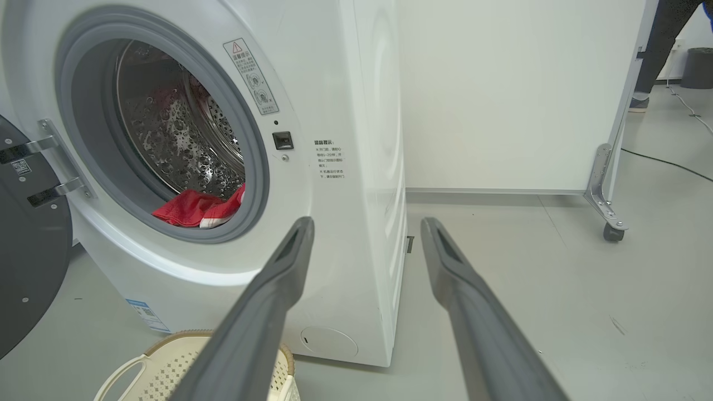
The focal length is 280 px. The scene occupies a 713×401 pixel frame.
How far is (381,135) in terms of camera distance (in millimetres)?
389

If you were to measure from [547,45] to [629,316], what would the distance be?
0.657 metres

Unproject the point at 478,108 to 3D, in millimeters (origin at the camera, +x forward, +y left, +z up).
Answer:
(792, -356, 265)

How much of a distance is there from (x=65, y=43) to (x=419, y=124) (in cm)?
78.1

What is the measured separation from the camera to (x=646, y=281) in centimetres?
61.8

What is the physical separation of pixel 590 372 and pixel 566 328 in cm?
9.2

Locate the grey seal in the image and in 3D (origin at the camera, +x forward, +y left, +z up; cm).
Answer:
(255, 178), at (34.6, 12.7, 2.7)

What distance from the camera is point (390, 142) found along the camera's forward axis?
0.455 metres

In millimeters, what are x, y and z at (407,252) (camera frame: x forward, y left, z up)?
(804, -151, -156)

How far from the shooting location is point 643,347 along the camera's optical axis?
49.3 cm

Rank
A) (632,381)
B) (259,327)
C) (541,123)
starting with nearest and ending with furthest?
(259,327) < (632,381) < (541,123)

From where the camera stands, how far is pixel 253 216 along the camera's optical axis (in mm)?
384

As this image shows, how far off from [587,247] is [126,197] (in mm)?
1070

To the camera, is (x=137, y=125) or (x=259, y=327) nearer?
(x=259, y=327)

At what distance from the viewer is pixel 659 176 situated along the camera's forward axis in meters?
0.986

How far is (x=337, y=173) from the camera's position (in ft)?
0.992

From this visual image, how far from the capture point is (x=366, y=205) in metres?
0.320

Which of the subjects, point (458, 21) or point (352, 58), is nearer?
point (352, 58)
